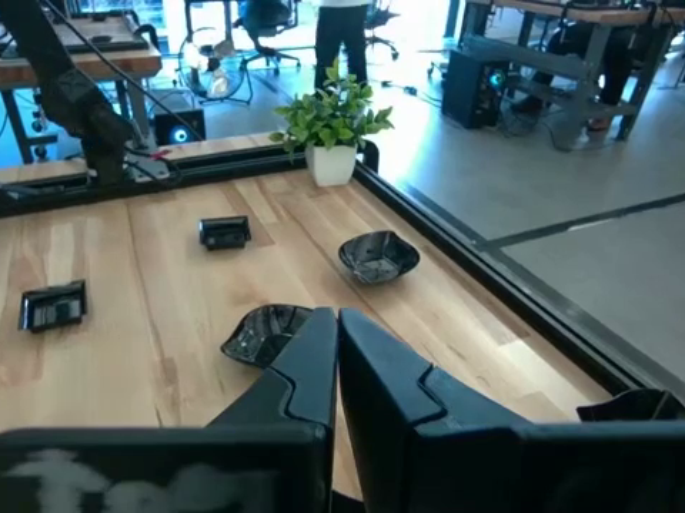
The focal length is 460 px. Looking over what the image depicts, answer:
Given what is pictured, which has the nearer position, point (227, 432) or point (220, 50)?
point (227, 432)

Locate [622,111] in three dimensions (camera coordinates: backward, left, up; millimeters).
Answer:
(-3383, -1945, 1011)

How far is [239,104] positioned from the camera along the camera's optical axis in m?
3.718

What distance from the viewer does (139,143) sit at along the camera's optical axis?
2.359ft

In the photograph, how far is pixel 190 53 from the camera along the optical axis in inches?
145.56

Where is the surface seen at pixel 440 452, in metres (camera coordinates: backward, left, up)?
(-0.052, -0.011, -0.021)

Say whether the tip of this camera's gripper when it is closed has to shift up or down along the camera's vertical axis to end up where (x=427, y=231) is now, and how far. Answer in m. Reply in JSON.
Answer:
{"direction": "up", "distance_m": 0.050}

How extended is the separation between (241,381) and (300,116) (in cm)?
39.6

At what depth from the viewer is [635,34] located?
3.072 m

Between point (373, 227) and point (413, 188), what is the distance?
2.138 m

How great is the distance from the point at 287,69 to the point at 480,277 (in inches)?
187.40

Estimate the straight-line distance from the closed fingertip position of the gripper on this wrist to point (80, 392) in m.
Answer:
0.357

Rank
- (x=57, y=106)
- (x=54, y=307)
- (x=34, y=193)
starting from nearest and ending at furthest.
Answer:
(x=54, y=307) → (x=57, y=106) → (x=34, y=193)

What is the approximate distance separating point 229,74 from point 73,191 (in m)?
3.674

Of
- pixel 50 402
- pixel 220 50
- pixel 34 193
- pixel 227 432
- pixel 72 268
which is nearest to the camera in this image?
pixel 227 432

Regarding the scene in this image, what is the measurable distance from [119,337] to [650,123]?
14.582 ft

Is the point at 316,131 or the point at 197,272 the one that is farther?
the point at 316,131

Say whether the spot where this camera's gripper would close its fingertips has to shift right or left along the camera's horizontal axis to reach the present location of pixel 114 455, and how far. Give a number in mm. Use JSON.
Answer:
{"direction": "left", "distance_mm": 18}

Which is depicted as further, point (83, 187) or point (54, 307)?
point (83, 187)

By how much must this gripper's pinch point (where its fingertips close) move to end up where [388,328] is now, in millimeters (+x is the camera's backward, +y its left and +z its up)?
(-356, -44, -53)

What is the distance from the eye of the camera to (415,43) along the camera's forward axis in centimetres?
516.4

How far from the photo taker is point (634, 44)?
3.117m

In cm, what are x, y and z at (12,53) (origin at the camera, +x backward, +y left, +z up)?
(-136.8, 104.7, 64.6)

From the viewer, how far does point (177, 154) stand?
30.17 inches

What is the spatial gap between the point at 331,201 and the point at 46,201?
403mm

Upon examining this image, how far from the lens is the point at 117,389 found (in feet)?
1.241

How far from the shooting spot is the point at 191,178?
0.699 metres
